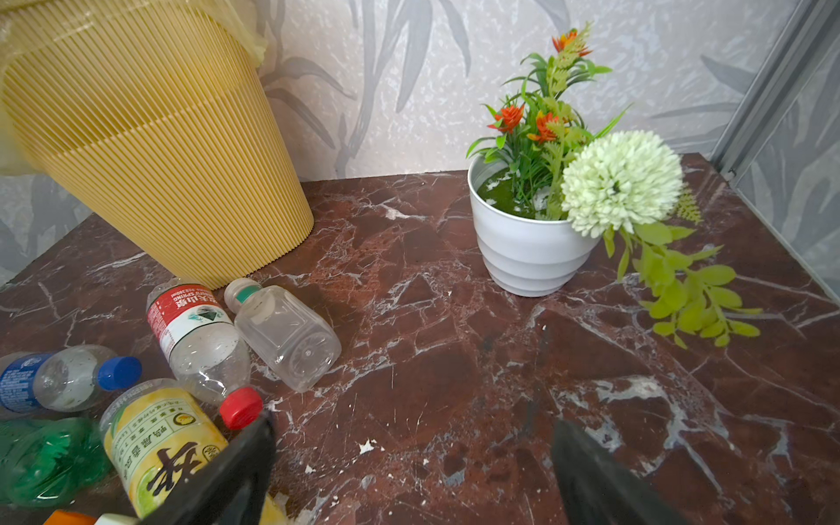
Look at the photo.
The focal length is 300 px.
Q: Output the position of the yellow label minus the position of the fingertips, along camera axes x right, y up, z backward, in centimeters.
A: -18.3, -7.3, -12.9
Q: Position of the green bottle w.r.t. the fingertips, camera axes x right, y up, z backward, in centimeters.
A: -28.4, -9.5, -15.2
